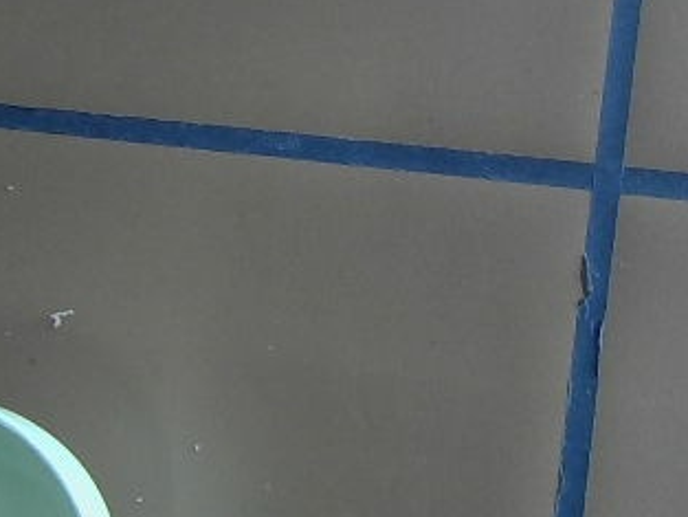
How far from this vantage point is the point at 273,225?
389 mm

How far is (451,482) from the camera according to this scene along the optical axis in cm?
37.0

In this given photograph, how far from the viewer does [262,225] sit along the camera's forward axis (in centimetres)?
39.0

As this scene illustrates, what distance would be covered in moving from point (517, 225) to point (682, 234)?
6.0 cm

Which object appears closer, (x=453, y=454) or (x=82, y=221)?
(x=453, y=454)

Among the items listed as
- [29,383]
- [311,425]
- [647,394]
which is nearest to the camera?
[647,394]

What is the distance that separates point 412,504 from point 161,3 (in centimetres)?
21.5

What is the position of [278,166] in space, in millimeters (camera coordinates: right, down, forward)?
(-25, -35, 391)

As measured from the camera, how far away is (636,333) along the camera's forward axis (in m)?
0.359

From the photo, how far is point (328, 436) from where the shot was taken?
0.380 meters

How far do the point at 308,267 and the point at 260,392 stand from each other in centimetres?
5.0

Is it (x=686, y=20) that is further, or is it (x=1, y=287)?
(x=1, y=287)

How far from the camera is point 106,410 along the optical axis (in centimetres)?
39.9

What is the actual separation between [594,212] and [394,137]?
0.262 feet

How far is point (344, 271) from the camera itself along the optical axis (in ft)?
1.256

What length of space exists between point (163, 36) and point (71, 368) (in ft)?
0.436

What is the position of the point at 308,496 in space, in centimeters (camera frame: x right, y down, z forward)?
(-1.2, 8.7, 38.1)

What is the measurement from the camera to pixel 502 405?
36.8cm

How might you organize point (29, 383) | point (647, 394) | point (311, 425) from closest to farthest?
point (647, 394), point (311, 425), point (29, 383)

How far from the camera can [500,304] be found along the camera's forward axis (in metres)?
0.370

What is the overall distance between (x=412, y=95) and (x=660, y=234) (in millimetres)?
106

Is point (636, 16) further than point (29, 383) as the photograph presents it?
No

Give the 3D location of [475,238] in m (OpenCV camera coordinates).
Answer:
(0.049, -0.007, 0.373)
